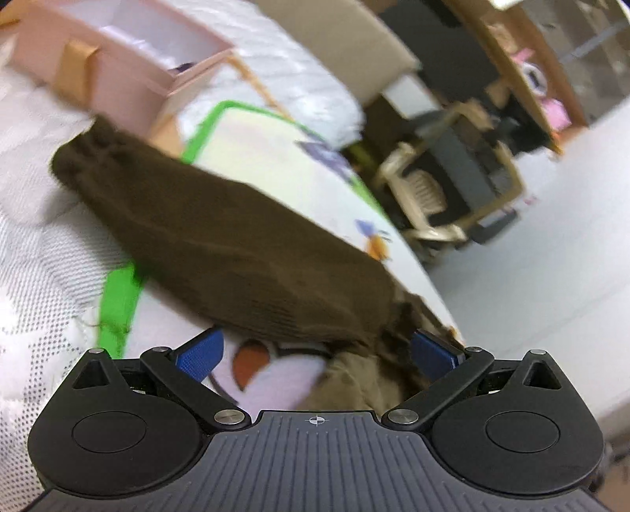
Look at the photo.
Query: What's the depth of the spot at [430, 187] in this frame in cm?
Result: Approx. 113.9 cm.
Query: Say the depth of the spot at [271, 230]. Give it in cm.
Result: Approx. 22.8 cm.
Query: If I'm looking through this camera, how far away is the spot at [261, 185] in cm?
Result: Approx. 27.3 cm.
